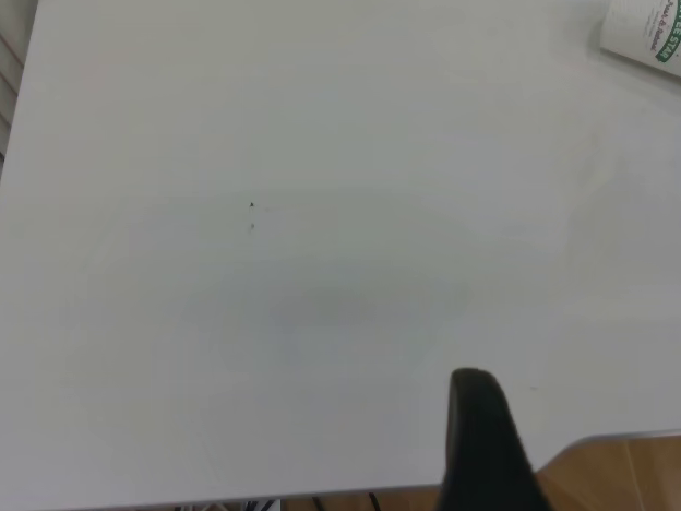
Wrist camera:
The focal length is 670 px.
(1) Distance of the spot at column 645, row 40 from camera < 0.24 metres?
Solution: No.
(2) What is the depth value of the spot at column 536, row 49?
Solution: The spot at column 536, row 49 sits 0.622 metres from the camera.
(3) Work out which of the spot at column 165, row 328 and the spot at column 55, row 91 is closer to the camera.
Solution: The spot at column 165, row 328 and the spot at column 55, row 91 differ in depth, and the closer of them is the spot at column 165, row 328.
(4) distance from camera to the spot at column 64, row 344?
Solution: Relative to the camera, the spot at column 64, row 344 sits at a depth of 0.503 metres.
